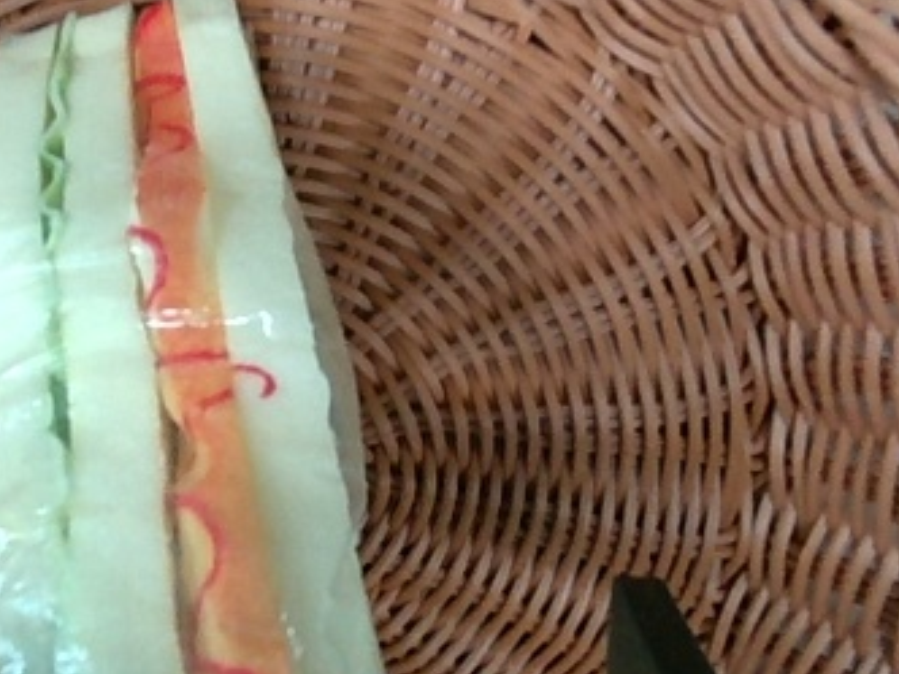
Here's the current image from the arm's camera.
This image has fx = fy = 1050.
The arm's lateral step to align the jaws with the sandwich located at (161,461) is 0.7 in left.
